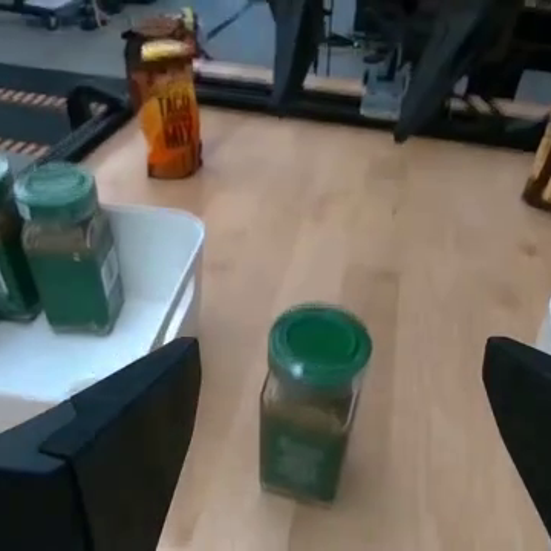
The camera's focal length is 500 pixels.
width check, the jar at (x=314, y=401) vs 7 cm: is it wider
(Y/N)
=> N
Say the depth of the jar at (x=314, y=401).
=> 20.6 cm
